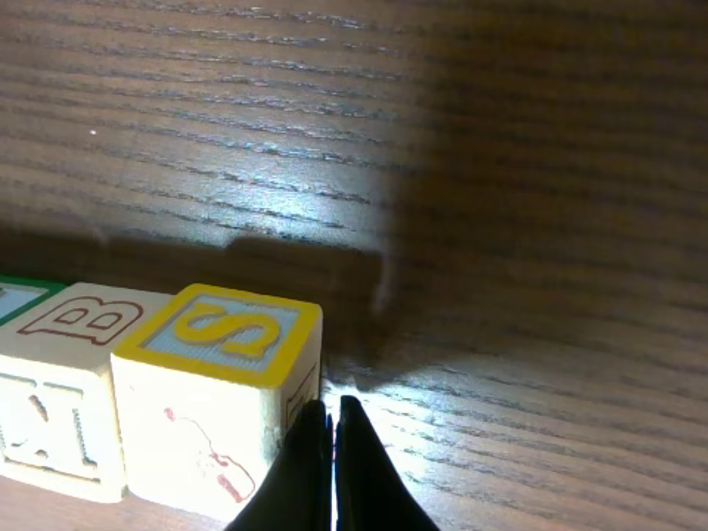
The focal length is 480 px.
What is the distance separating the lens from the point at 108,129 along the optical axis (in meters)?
0.092

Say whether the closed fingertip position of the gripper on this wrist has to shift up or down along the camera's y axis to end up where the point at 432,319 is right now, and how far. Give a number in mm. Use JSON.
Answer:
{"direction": "up", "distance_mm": 24}

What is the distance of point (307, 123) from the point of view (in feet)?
0.279

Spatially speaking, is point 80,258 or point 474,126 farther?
point 80,258

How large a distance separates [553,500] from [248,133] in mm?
99

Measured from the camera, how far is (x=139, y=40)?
0.278ft

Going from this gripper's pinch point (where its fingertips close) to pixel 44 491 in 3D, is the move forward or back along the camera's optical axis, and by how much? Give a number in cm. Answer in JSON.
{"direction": "forward", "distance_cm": 4.3}

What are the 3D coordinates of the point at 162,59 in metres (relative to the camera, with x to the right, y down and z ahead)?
(-0.035, -0.038, 0.085)

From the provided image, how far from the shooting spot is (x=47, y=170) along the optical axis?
0.098 meters

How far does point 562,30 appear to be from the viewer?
0.242 feet

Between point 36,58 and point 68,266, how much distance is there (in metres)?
0.045

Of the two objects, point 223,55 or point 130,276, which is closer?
point 223,55

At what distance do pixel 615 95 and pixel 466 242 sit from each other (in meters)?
0.032

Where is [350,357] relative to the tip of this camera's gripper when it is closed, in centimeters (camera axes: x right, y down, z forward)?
(0.5, -1.5, 0.7)

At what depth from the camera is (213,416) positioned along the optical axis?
0.247ft

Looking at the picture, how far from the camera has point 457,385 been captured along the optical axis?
0.099 m

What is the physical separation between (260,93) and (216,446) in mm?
61

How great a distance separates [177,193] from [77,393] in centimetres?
4.1

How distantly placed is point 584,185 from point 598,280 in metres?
0.018

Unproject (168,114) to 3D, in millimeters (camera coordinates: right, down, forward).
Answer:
(-35, -29, 89)

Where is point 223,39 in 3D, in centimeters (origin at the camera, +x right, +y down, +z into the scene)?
(-2.3, -4.0, 8.2)

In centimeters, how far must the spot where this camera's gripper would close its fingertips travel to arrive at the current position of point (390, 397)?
1.7

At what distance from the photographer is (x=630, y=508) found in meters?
0.103

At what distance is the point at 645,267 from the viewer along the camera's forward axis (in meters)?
0.084

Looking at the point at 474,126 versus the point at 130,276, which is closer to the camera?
the point at 474,126
